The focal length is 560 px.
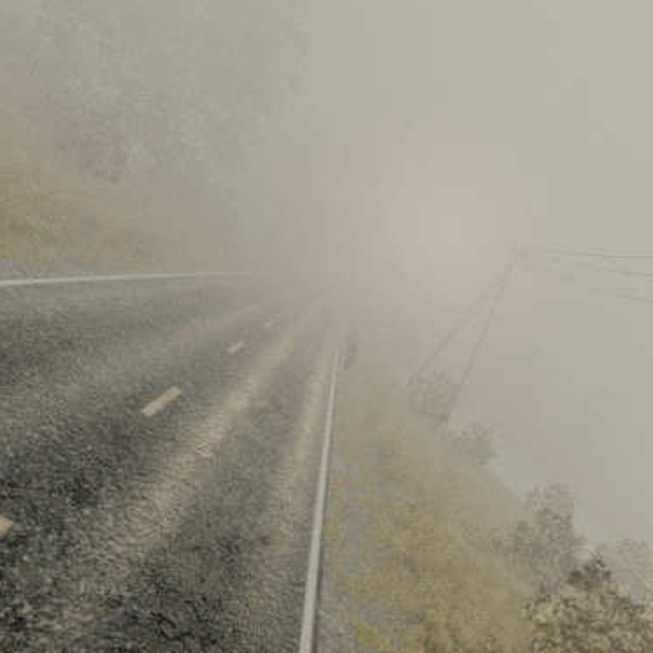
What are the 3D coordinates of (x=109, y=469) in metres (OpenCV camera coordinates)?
(-2.84, 1.95, 7.76)

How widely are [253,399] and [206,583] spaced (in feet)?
25.7

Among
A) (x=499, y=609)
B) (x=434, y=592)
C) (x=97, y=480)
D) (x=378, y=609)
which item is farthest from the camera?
(x=499, y=609)

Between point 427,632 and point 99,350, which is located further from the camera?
point 99,350

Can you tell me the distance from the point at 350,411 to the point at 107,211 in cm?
1209

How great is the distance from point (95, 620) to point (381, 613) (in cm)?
534

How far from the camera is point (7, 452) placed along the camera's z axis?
689 centimetres

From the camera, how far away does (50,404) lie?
27.6ft

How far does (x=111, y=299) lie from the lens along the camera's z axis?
583 inches

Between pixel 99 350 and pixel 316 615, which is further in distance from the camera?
pixel 99 350

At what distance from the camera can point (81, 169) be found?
30.1 metres

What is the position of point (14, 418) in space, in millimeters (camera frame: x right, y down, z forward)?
(-3864, 1228, 7603)

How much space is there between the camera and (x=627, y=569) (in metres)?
20.0

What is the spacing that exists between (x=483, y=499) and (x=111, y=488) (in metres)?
16.3

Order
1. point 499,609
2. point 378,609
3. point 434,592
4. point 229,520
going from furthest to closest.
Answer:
point 499,609 → point 434,592 → point 378,609 → point 229,520

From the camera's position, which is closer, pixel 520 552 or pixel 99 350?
pixel 99 350

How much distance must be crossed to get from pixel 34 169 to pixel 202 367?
1388 cm
